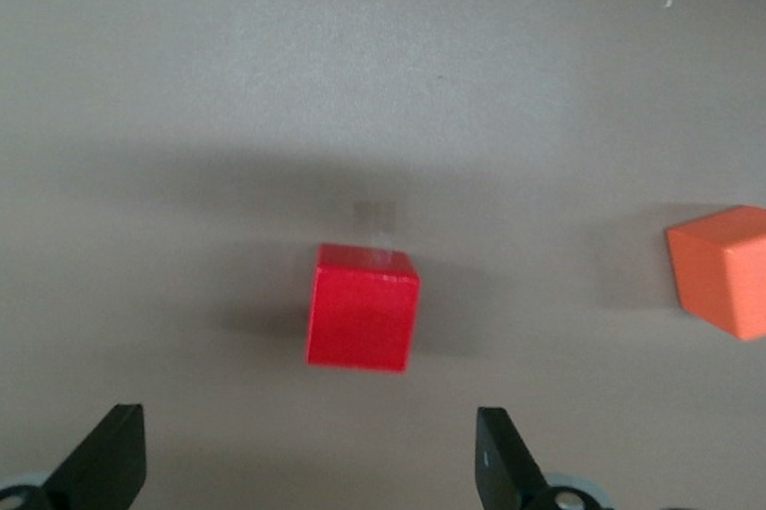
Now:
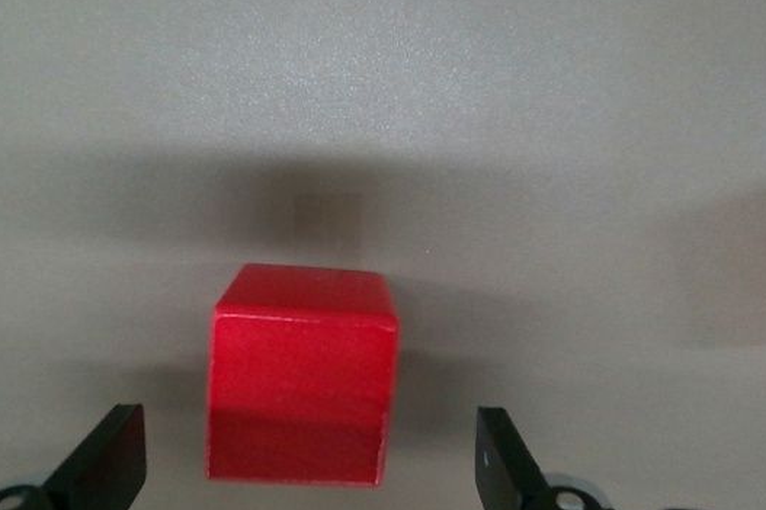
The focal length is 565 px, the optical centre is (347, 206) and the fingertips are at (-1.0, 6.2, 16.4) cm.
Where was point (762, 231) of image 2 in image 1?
[646, 236]
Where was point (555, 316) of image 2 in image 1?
[513, 283]
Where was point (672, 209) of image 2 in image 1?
[590, 219]
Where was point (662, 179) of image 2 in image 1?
[584, 200]
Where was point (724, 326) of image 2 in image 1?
[621, 296]
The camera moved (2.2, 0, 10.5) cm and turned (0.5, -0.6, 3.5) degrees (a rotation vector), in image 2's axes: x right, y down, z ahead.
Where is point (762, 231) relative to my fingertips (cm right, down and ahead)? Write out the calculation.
Same point in image 1: (646, 236)
Lens distortion: small
Without the rotation = (646, 236) rotated by (-0.5, 0.6, -3.5) degrees = (655, 223)
Parallax in x = 655 - 762 = -107 px
Pixels from centre = 655 - 347 = 308 px
Depth = (focal length × move right - pixels from centre × move ahead) / parallax = (565 × 2.2 - 308 × 10.5) / (-107) = (1243 - 3234) / (-107) = -1991 / (-107) = 18.6 cm
Right of the camera = (x - centre x) × depth / focal length = (762 - 347) × 18.6 / 565 = 13.7 cm
Down from the camera = (y - centre y) × depth / focal length = (231 - 206) × 18.6 / 565 = 0.8 cm
From the fingertips = (right, down, depth) - fingertips = (13.7, 0.8, 18.6) - (-1.0, 6.2, 16.4) = (14.7, -5.4, 2.2) cm
Would closing now pinch that exact spot? no
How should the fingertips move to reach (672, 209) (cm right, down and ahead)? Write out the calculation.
Same point in image 1: (590, 219)
Lens distortion: small
Without the rotation = (590, 219) rotated by (-0.5, 0.6, -3.5) degrees = (598, 209)
Parallax in x = 598 - 672 = -74 px
Pixels from centre = 598 - 347 = 251 px
Depth = (focal length × move right - pixels from centre × move ahead) / parallax = (565 × 2.2 - 251 × 10.5) / (-74) = (1243 - 2635.5) / (-74) = -1392.5 / (-74) = 18.8 cm
Right of the camera = (x - centre x) × depth / focal length = (672 - 347) × 18.8 / 565 = 10.8 cm
Down from the camera = (y - centre y) × depth / focal length = (209 - 206) × 18.8 / 565 = 0.1 cm
From the fingertips = (right, down, depth) - fingertips = (10.8, 0.1, 18.8) - (-1.0, 6.2, 16.4) = (11.8, -6.1, 2.4) cm
Would closing now pinch that exact spot? no
